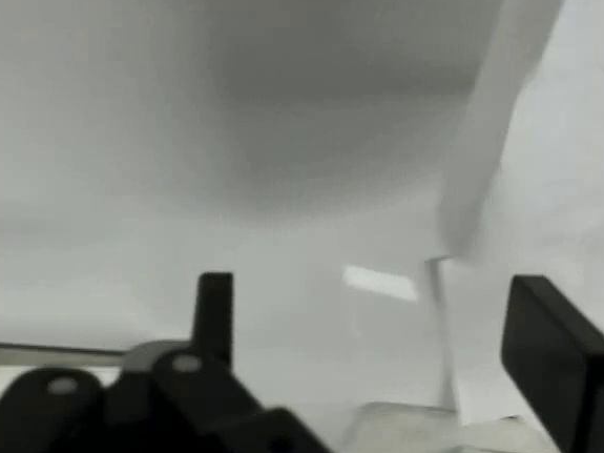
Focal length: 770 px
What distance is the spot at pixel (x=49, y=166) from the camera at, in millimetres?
Approx. 304 mm

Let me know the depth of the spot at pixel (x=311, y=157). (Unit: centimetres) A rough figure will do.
Approx. 32 cm

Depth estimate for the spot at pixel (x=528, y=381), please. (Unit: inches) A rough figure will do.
Approx. 6 in

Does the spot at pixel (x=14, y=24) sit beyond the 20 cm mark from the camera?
Yes

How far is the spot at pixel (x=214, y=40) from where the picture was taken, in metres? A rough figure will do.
Approx. 0.28 m

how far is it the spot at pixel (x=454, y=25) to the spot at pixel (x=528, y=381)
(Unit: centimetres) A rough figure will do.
Approx. 17 cm

